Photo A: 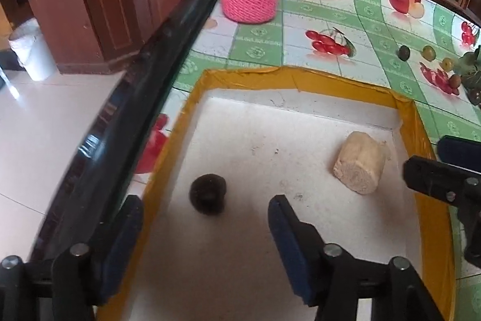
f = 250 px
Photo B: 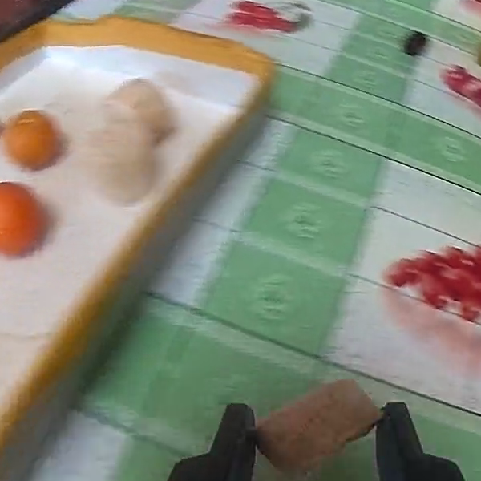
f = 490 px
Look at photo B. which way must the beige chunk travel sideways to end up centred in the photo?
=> left
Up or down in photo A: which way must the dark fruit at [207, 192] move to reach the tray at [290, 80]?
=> up
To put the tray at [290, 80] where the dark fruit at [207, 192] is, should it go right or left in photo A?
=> left
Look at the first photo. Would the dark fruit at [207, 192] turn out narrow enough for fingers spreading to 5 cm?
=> Yes
